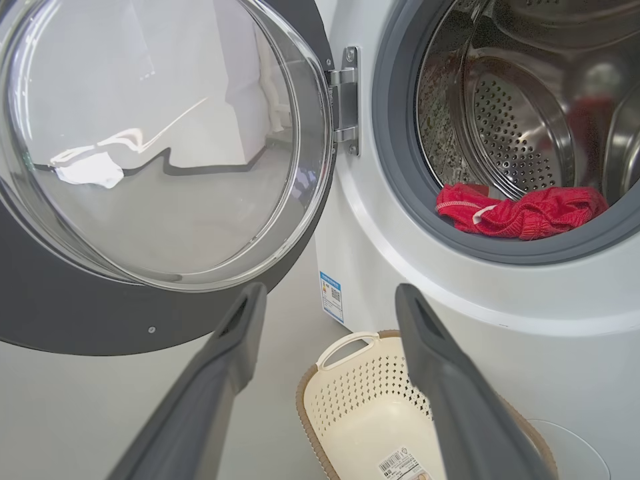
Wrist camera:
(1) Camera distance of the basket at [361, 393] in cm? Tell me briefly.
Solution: Depth: 52.7 centimetres.
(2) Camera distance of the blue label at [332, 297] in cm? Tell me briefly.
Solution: Depth: 67.8 centimetres.
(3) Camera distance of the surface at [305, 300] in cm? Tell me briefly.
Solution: Depth: 78.3 centimetres.
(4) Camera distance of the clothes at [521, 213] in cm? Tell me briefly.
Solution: Depth: 37.4 centimetres.
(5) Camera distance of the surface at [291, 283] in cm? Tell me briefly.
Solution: Depth: 82.9 centimetres.
